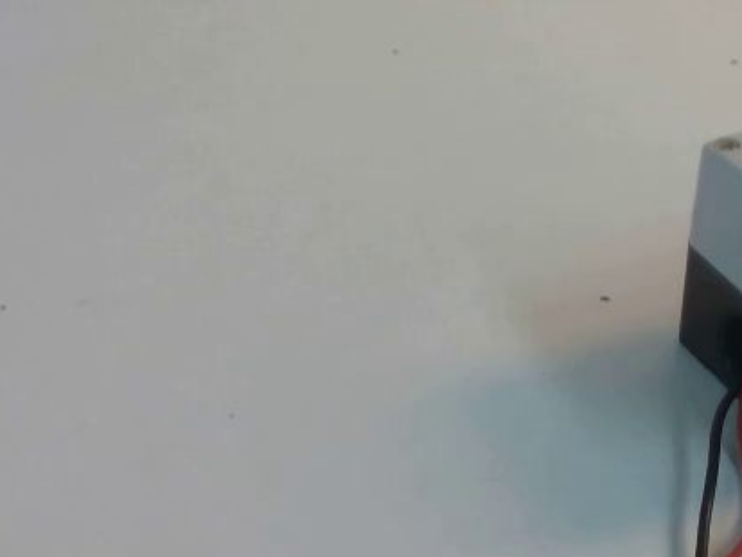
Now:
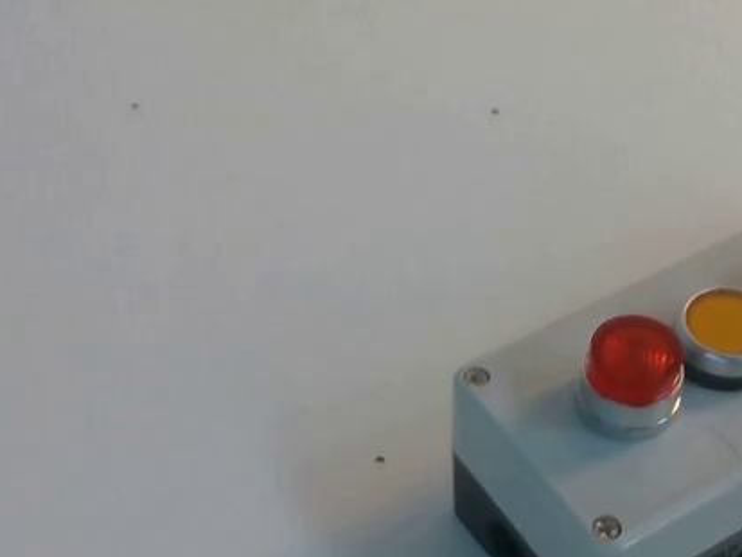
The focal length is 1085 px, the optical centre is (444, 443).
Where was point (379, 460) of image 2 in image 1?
[604, 300]
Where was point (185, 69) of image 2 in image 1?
[442, 34]
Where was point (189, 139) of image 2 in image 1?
[441, 78]
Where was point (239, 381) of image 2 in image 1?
[472, 239]
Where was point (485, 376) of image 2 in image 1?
[736, 145]
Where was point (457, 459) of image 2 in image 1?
[692, 255]
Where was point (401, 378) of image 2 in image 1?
[630, 244]
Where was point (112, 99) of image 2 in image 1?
[374, 51]
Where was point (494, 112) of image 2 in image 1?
[733, 67]
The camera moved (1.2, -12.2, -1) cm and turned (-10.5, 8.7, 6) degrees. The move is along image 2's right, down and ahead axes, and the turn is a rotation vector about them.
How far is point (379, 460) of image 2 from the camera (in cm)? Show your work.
Same point in image 1: (604, 300)
Lens distortion: small
With the camera's turn undone = (604, 300) rotated by (10.5, -8.7, -6) degrees = (414, 85)
Disparity in y = 85 − 460 = -375 px
Pixels from centre = 85 − 443 = -358 px
Depth = (focal length × move down − pixels from centre × move ahead) ÷ disparity = (1085 × (-12.2) − (-358) × (-1)) ÷ (-375) = (-13237 − 358) ÷ (-375) = -13595 ÷ (-375) = 36.3 cm
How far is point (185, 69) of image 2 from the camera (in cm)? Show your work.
Same point in image 1: (442, 34)
Lens distortion: small
With the camera's turn undone = (442, 34) rotated by (10.5, -8.7, -6) degrees = (209, -210)
Disparity in y = -210 − 69 = -279 px
Pixels from centre = -210 − 443 = -653 px
Depth = (focal length × move down − pixels from centre × move ahead) ÷ disparity = (1085 × (-12.2) − (-653) × (-1)) ÷ (-279) = (-13237 − 653) ÷ (-279) = -13890 ÷ (-279) = 49.8 cm
